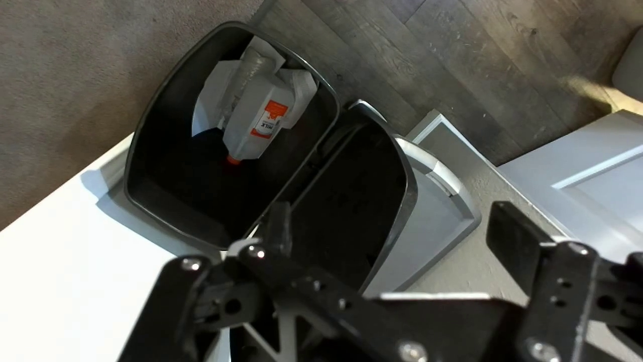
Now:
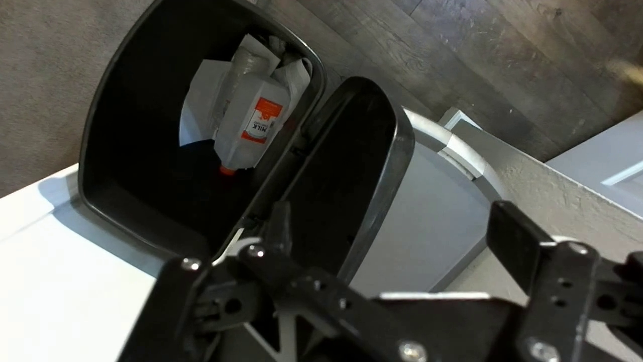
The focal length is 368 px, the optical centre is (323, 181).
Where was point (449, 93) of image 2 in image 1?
[433, 97]
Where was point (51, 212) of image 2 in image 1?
[96, 203]
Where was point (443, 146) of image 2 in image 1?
[430, 170]
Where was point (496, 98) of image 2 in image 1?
[473, 103]
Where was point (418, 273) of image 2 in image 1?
[401, 264]
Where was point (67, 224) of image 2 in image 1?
[107, 213]
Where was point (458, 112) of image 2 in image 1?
[439, 116]
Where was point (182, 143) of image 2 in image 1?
[193, 133]
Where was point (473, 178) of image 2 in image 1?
[450, 195]
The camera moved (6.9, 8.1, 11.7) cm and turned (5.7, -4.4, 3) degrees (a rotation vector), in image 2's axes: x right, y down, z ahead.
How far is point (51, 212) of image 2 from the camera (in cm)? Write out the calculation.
Match in image 1: (96, 203)
Lens distortion: small
Corrected for the turn = (96, 203) rotated by (-5.7, 4.4, -3) degrees = (133, 249)
Disparity in x = 133 - 51 = 82 px
Pixels from centre = 133 - 323 = -190 px
Depth = (focal length · move right - pixels from centre · move ahead) / disparity = (368 · 6.9 - (-190) · 11.7) / 82 = (2539.2 - (-2223)) / 82 = 4762.2 / 82 = 58.1 cm
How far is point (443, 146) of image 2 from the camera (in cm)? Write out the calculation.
Match in image 1: (430, 170)
Lens distortion: small
Corrected for the turn = (430, 170) rotated by (-5.7, 4.4, -3) degrees = (462, 200)
Disparity in y = 200 - 146 = 54 px
Pixels from centre = 200 - 181 = 19 px
Depth = (focal length · move down - pixels from centre · move ahead) / disparity = (368 · 8.1 - 19 · 11.7) / 54 = (2980.8 - 222.3) / 54 = 2758.5 / 54 = 51.1 cm
